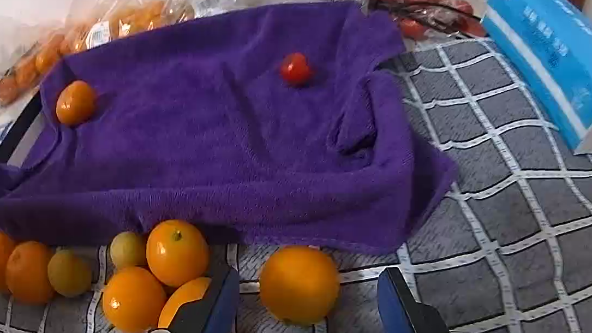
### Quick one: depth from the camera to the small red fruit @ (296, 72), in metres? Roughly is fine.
Approximately 0.23 metres.

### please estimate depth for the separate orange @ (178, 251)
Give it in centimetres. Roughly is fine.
Maybe 14 centimetres.

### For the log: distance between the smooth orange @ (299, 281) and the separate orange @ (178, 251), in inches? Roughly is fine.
It comes to 2 inches.

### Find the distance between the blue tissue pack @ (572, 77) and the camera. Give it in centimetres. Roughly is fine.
16 centimetres or so.

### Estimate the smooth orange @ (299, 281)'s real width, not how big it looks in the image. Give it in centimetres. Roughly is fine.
3 centimetres, roughly.

